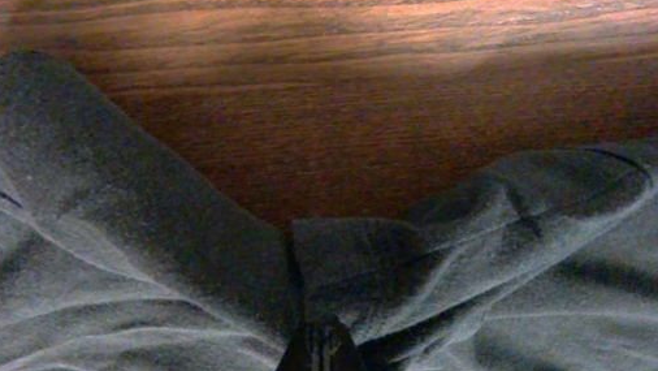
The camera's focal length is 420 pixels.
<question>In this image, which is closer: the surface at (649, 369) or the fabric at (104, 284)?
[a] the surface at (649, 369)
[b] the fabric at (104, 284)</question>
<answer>[b] the fabric at (104, 284)</answer>
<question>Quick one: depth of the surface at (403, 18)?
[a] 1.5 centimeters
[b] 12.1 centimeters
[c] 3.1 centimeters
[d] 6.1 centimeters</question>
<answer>[b] 12.1 centimeters</answer>
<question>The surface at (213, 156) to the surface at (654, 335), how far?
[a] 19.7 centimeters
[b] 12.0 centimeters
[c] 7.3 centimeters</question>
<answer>[a] 19.7 centimeters</answer>
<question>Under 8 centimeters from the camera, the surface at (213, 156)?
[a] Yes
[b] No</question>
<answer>[b] No</answer>
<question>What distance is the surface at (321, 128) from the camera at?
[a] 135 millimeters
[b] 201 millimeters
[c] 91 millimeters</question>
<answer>[a] 135 millimeters</answer>
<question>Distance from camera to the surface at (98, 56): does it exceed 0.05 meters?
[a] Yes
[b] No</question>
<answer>[a] Yes</answer>
